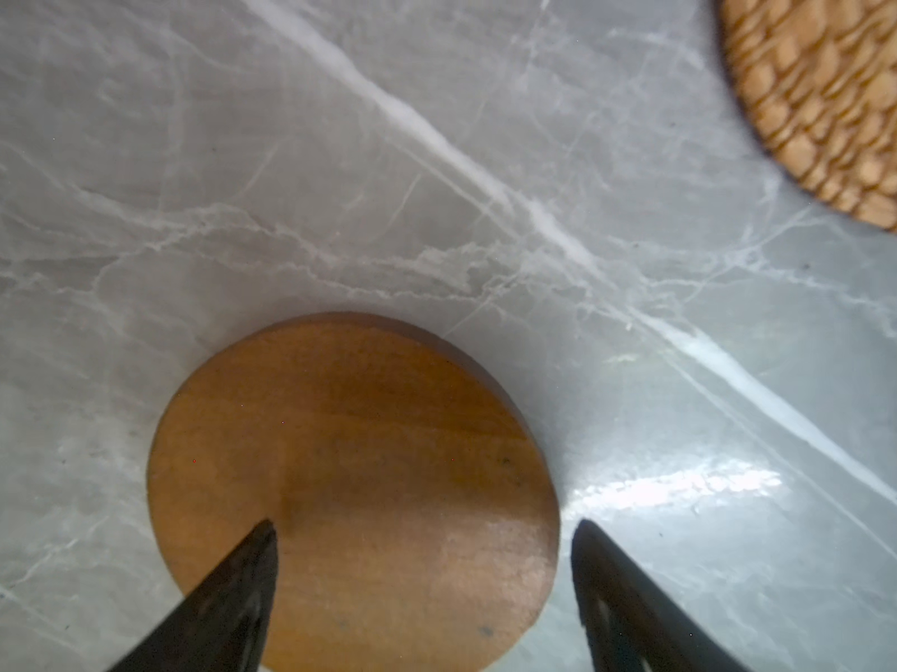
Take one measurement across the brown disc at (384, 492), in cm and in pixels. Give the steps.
Physical span ≈ 10.6 cm
Edges: (148, 494), (554, 491)
Span in the image = sqrt((554 - 148)^2 + (494 - 491)^2) = 406 px
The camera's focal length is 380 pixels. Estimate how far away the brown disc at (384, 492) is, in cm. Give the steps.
Distance = focal length * physical span / span in the image = 380 * 10.6 / 406 = 9.9 cm
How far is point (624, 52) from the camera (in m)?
0.077
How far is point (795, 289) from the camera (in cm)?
8.5
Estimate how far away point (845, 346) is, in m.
0.086
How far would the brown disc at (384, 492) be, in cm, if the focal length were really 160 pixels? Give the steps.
Distance = focal length * physical span / span in the image = 160 * 10.6 / 406 = 4.2 cm
